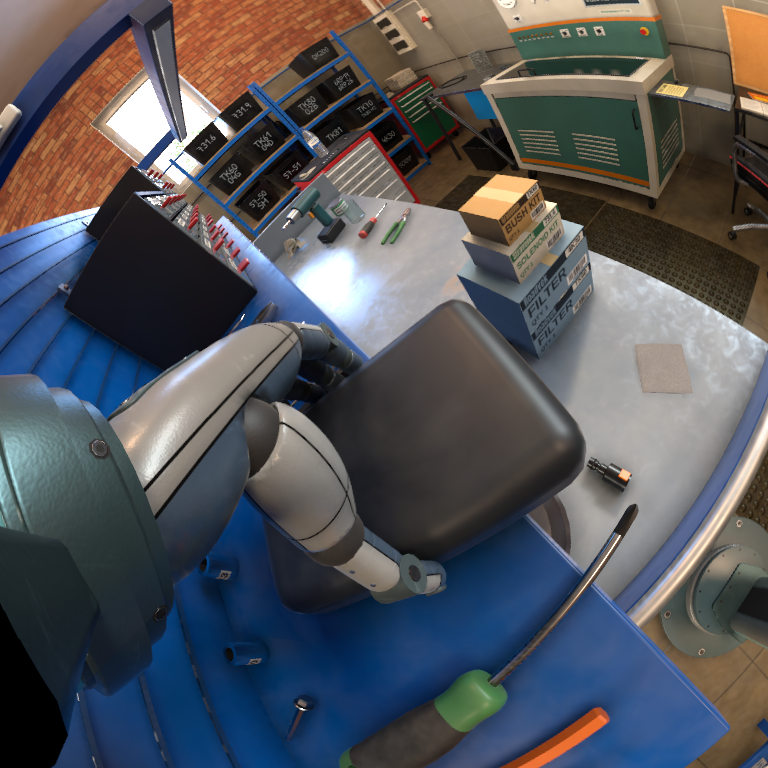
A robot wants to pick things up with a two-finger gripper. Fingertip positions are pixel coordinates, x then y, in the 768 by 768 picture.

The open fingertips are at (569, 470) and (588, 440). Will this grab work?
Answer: No

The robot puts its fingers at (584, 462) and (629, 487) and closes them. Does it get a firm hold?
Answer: Yes

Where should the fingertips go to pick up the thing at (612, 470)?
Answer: [[598, 488], [616, 459]]

